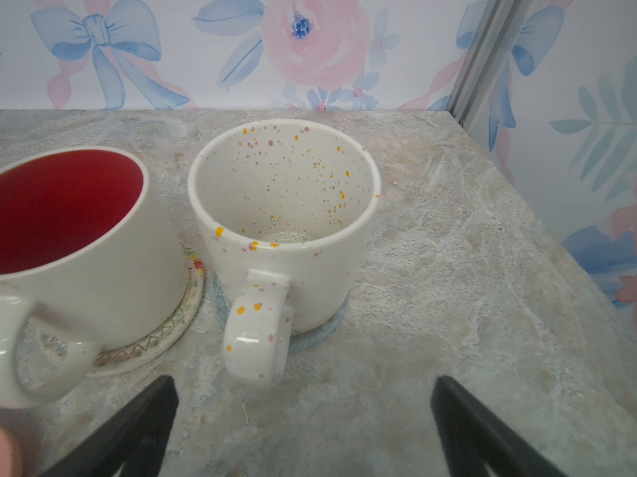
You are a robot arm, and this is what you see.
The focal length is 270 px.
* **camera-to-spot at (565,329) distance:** 20.1cm.
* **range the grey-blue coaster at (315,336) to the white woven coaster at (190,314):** 8.4cm.
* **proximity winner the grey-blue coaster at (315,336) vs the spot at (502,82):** The grey-blue coaster at (315,336).
